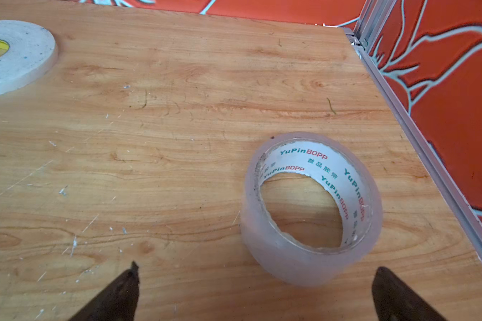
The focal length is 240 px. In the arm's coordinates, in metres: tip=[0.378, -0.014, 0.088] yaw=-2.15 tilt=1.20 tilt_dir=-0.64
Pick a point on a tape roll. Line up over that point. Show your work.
Tape roll: pixel (305, 153)
Where the gripper would land: (240, 315)
Gap right in the image ≈ 0.045 m
Gap up in the image ≈ 0.101 m
Image right, in the arm's axes = (cos(yaw), sin(yaw)) = (cos(-2.15), sin(-2.15)) = (-0.547, -0.837)
Image up, in the arm's axes = (-sin(yaw), cos(yaw)) = (0.837, -0.547)
Move = gap right · image right + gap up · image up = 0.045 · (-0.547, -0.837) + 0.101 · (0.837, -0.547) = (0.060, -0.093) m
Goal = tip + move = (0.378, -0.014) + (0.060, -0.093) = (0.438, -0.107) m
Distance to move = √(0.060² + (-0.093)²) = 0.111 m
Lined up before the move (within 0.02 m)? 0.111 ≥ 0.02, so no
